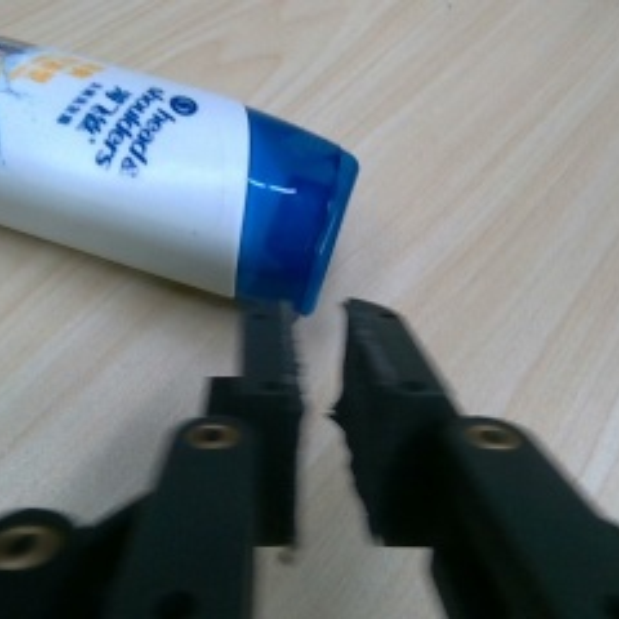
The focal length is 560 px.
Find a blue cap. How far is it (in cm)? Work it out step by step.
Position in the image: (303, 171)
Edge pixels: (247, 204), (340, 226)
Size in pixels = √((340 - 247)² + (226 - 204)²) = 96 px
Physical size ≈ 2.3 cm
Distance from the camera = focal length · physical size / size in pixels = 560 · 2.3 / 96 = 13.4 cm
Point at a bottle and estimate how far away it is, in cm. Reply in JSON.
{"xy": [73, 148], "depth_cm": 13.3}
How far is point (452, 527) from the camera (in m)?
0.070
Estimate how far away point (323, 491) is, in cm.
13.1
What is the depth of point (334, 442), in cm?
13.5
